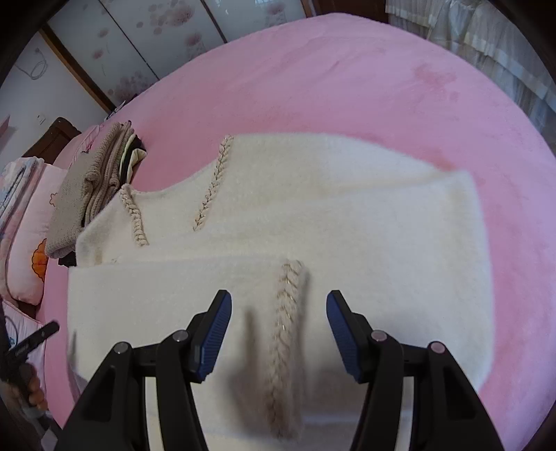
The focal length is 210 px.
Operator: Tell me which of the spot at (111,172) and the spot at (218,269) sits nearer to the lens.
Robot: The spot at (218,269)
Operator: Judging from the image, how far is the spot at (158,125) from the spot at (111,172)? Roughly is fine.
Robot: Approx. 215 mm
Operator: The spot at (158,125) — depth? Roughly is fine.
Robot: Approx. 433 mm
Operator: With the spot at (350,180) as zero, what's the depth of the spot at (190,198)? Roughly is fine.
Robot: Approx. 58 mm
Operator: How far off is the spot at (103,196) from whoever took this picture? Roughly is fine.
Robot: Approx. 281 mm
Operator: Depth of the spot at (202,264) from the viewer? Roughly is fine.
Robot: Approx. 179 mm
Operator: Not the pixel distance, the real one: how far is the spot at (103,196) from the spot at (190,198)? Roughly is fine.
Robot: Approx. 217 mm
